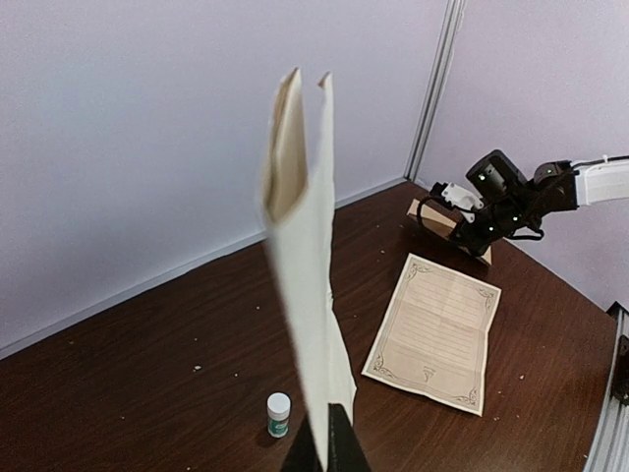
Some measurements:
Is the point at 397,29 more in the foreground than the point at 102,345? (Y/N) N.
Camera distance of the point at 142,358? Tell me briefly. Roughly 15.9 inches.
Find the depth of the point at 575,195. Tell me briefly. I'd estimate 14.7 inches.
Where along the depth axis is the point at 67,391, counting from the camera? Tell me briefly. About 13.1 inches from the camera.
